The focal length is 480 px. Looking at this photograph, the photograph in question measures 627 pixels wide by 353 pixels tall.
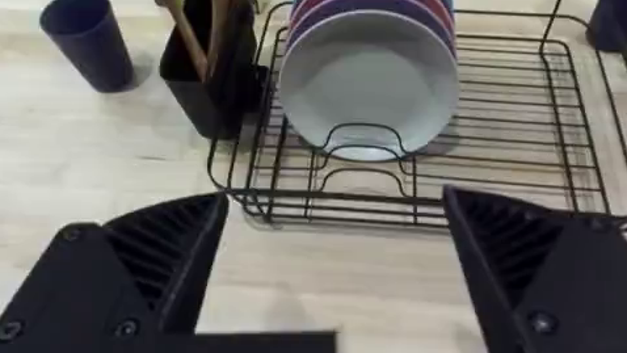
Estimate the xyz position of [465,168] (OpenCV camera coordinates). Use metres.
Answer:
(0.164, -0.009, 0.516)

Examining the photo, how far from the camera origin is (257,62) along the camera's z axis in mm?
555

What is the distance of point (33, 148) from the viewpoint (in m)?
0.556

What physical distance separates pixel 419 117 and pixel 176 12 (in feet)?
0.856

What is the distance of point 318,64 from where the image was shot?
0.464 metres

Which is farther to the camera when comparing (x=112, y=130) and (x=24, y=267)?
(x=112, y=130)

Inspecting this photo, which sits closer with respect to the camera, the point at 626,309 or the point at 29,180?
the point at 626,309

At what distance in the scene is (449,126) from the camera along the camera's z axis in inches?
21.43

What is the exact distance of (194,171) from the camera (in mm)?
532

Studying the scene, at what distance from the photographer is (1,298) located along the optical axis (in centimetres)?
47.3

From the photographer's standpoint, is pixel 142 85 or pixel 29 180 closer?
pixel 29 180

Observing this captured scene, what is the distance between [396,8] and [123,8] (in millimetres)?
436

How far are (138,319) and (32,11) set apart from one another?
709mm

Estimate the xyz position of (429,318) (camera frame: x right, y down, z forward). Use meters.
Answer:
(0.107, 0.130, 0.444)

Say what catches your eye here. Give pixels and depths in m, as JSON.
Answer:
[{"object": "rack", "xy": [559, 121], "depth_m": 0.541}]

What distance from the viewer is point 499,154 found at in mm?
523

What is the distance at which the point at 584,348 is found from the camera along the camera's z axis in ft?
0.353

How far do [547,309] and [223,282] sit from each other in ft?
1.266
